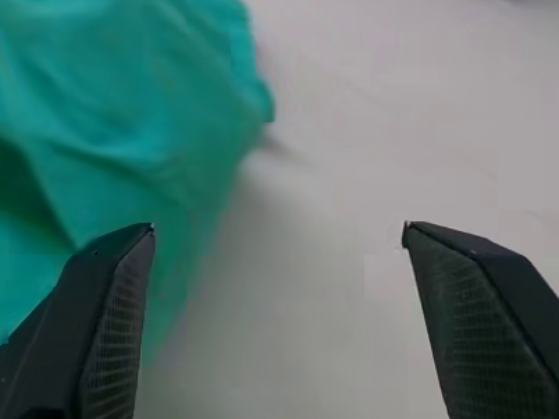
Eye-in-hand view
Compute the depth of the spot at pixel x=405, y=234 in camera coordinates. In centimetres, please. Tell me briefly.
In this image, the depth of the spot at pixel x=405, y=234 is roughly 10.9 cm.
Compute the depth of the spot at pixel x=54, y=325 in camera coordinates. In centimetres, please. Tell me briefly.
In this image, the depth of the spot at pixel x=54, y=325 is roughly 6.6 cm.
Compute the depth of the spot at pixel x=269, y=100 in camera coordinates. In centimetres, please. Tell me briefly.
In this image, the depth of the spot at pixel x=269, y=100 is roughly 28.9 cm.
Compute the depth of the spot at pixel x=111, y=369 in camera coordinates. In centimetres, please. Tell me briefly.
In this image, the depth of the spot at pixel x=111, y=369 is roughly 7.0 cm.
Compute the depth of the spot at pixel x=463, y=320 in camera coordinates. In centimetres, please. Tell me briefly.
In this image, the depth of the spot at pixel x=463, y=320 is roughly 8.2 cm.
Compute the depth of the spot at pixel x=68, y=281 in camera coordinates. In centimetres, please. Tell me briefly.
In this image, the depth of the spot at pixel x=68, y=281 is roughly 7.3 cm.
